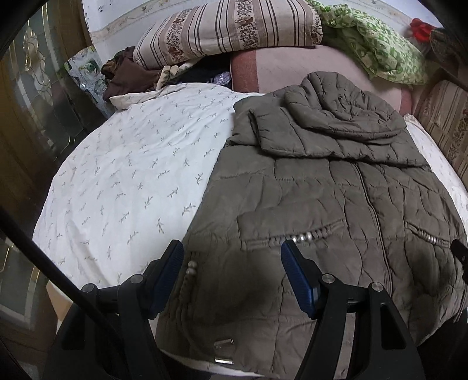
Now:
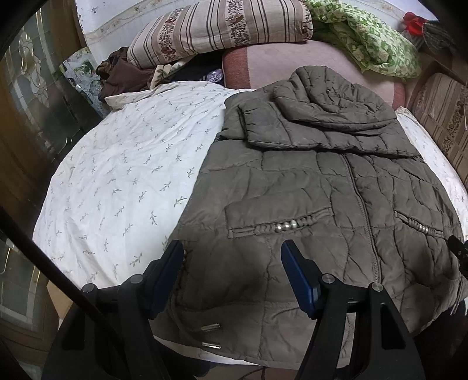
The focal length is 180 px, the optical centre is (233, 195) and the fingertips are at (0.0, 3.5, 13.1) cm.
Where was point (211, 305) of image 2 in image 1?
[224, 320]
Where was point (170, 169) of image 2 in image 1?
[178, 175]
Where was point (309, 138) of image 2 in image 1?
[322, 147]
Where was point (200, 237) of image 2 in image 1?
[211, 249]
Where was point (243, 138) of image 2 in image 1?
[255, 144]
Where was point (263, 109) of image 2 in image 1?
[276, 115]
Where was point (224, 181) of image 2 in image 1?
[236, 189]
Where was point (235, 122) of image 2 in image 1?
[246, 128]
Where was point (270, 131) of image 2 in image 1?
[283, 137]
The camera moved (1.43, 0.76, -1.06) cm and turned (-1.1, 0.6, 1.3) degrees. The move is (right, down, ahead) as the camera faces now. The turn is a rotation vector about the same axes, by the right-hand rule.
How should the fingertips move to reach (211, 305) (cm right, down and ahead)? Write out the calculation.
Same point in image 1: (224, 320)
Lens distortion: too large to triangulate
Depth ≈ 15.5 cm
Right of the camera ≈ -2.2 cm
Down from the camera ≈ 11.0 cm
Offset = (right, down, depth) - fingertips = (-2.2, 11.0, 15.5) - (0.0, 3.5, 13.1) = (-2.2, 7.5, 2.4) cm
If I closed now, would that point be between the fingertips? no
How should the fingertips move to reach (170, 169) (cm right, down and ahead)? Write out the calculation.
Same point in image 1: (178, 175)
Lens distortion: small
With the camera's turn undone = (178, 175) rotated by (1.1, -0.6, -1.3) degrees = (175, 173)
Parallax in x = 175 - 170 = 5 px, too small to triangulate
Depth ≈ 33.5 cm
Right of the camera ≈ -12.2 cm
Down from the camera ≈ -5.0 cm
Offset = (right, down, depth) - fingertips = (-12.2, -5.0, 33.5) - (0.0, 3.5, 13.1) = (-12.2, -8.5, 20.4) cm
If I closed now, would that point be between the fingertips? no
